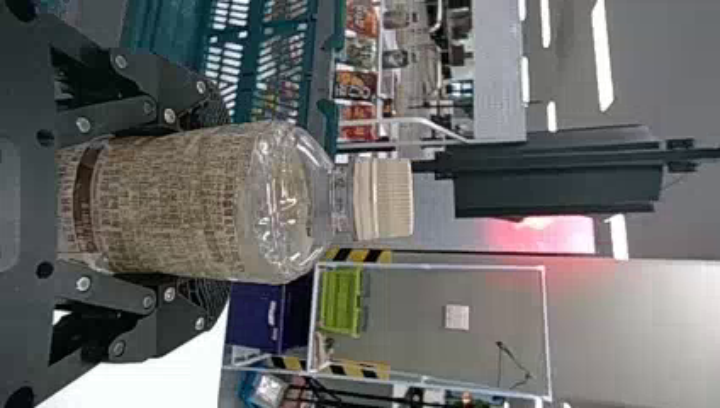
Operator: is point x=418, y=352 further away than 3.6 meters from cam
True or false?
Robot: false
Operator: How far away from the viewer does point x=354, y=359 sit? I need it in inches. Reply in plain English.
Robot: Seen from the camera, point x=354, y=359 lies at a depth of 81.1 inches.
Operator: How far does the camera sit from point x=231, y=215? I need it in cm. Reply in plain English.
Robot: From the lens, point x=231, y=215 is about 11.7 centimeters away.
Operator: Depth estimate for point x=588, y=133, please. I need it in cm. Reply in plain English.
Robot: Point x=588, y=133 is at a depth of 138.1 centimeters.
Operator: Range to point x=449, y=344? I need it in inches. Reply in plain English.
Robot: Point x=449, y=344 lies at roughly 76.4 inches from the camera.
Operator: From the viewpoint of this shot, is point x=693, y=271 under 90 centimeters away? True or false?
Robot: false
